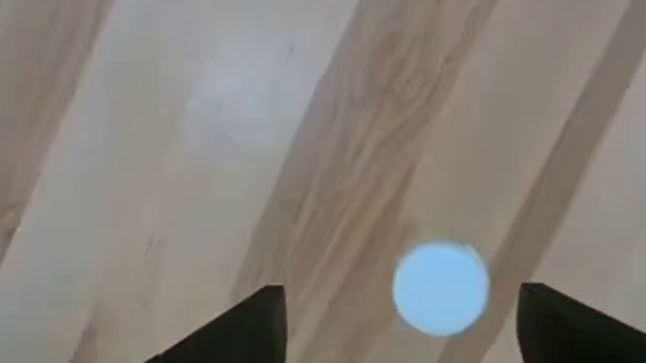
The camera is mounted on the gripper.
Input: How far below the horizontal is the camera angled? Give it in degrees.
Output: 81 deg.
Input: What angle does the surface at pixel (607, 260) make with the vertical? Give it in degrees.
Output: 90 deg.
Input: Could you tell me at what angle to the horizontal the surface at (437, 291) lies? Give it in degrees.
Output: 6 deg.
